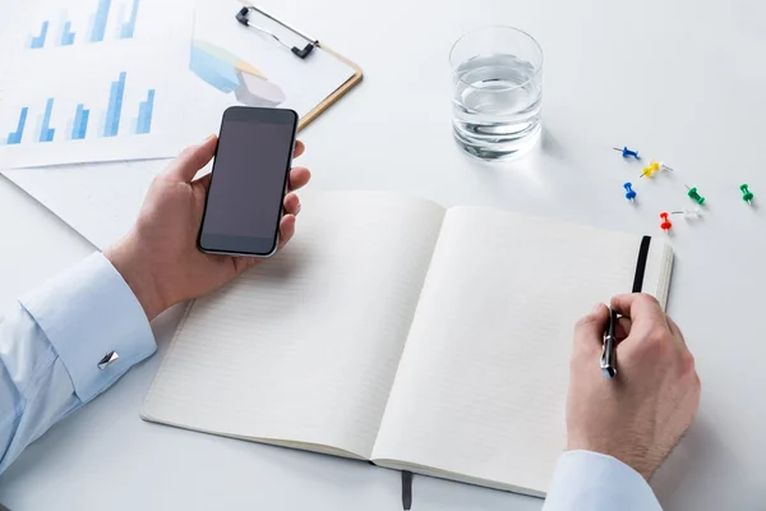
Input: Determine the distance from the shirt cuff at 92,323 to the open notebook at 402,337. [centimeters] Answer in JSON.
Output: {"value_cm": 24.1}
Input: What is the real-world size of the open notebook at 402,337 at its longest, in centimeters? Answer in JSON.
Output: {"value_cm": 39.2}
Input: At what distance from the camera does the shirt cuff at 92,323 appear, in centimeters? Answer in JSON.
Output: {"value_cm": 109.7}
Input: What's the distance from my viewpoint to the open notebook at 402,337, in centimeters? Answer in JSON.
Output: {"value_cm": 108.4}
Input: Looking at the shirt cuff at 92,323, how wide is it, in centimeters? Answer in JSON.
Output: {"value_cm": 9.2}
